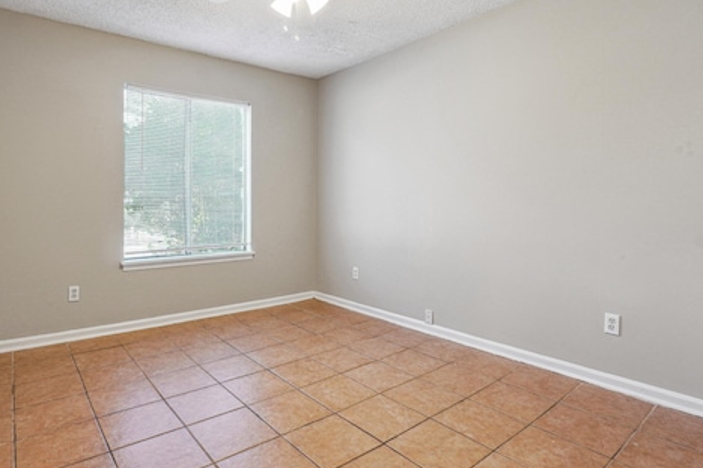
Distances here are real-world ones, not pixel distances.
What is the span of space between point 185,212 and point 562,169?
10.4 ft

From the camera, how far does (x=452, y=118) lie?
3.48 m

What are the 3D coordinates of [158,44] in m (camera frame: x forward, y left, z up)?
(3.53, 1.77, 1.74)

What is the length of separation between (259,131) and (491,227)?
2542 millimetres

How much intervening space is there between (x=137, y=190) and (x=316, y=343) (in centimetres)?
209

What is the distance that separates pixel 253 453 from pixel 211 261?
2.43 meters

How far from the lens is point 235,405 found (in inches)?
92.3

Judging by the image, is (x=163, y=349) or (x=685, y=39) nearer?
(x=685, y=39)

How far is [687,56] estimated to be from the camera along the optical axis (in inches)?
94.3

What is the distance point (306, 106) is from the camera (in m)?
4.72

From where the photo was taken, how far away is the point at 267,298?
4.49 m

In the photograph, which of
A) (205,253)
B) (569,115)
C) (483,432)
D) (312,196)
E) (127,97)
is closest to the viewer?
(483,432)

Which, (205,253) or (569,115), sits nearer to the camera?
(569,115)

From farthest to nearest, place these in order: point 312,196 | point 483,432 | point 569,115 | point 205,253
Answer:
point 312,196 → point 205,253 → point 569,115 → point 483,432

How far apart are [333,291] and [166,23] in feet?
10.2

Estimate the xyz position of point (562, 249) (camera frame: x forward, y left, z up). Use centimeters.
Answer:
(293, -139, -9)

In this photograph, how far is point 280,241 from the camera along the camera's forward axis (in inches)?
181

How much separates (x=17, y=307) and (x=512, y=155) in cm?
391

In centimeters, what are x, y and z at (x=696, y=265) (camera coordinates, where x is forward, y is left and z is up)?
(245, -185, -16)

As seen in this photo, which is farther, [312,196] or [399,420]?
[312,196]

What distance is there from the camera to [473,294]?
342 centimetres

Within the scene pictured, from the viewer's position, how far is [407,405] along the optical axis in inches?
96.5

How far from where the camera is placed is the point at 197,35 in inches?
133
